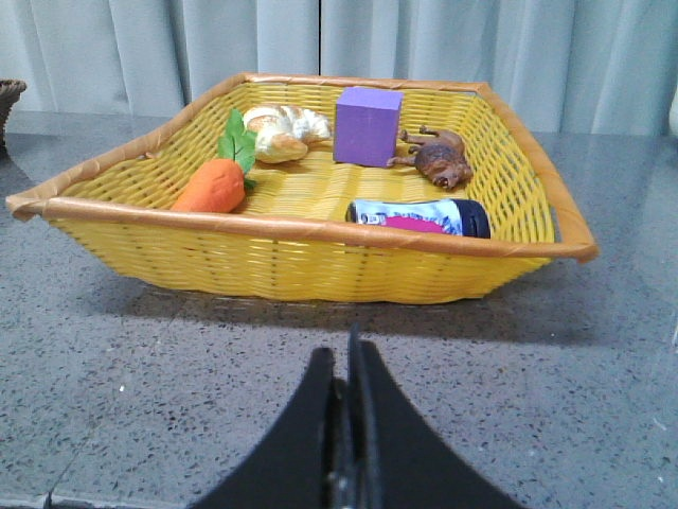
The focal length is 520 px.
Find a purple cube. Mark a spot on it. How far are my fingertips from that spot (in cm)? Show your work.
Where the fingertips would meet: pixel (349, 385), depth ≈ 11.7 cm
Purple cube: pixel (368, 111), depth ≈ 49.0 cm
Ahead = object depth - fingertip depth = 49.0 - 11.7 = 37.3 cm
Right of the fingertips ≈ 2.7 cm
Down from the fingertips ≈ -15.4 cm
Distance = √(ahead² + right² + down²) = √(37.3² + 2.7² + (-15.4)²) = 40.4 cm
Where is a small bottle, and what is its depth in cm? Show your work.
Position in the image: (450, 216)
Edges: (349, 205), (487, 220)
Size in the image = √((487 - 349)² + (220 - 205)²) = 139 px
True size ≈ 8.0 cm
Distance from the camera = focal length × true size / size in the image = 520 × 8.0 / 139 = 29.9 cm
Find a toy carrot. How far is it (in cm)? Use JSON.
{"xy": [215, 190], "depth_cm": 38.1}
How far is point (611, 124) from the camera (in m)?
0.73
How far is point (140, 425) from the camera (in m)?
0.22
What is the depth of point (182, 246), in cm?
26.6
